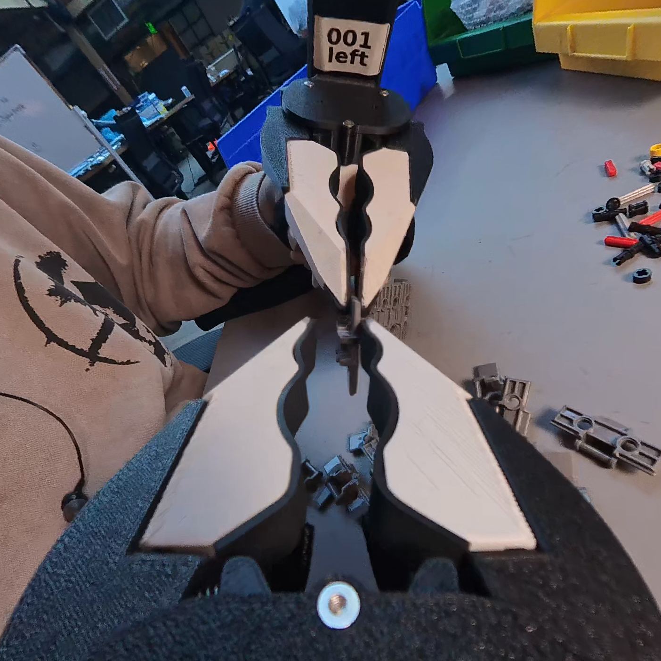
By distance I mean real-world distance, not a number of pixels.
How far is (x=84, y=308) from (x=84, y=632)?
26.8cm

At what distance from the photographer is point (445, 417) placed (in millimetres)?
87

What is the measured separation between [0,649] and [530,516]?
8.2 centimetres

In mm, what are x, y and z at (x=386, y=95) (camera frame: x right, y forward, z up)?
(33, 231, 135)

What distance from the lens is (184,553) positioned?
0.060 m

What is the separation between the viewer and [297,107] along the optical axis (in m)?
0.215

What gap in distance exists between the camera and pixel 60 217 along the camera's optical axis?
341mm

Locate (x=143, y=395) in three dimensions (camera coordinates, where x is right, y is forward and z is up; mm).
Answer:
(-129, 265, -46)

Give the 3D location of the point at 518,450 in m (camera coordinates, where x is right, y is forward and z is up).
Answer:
(0.040, 0.077, -0.026)

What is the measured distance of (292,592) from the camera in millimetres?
164

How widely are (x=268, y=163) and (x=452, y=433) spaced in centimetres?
16.5

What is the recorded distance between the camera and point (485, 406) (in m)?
0.090

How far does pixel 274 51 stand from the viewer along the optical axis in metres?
3.295

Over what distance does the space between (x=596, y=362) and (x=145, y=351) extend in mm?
285

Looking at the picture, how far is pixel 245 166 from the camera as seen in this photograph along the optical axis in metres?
0.326

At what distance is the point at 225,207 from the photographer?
328 millimetres

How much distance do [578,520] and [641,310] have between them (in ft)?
0.529

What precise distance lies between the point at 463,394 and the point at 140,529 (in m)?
0.076
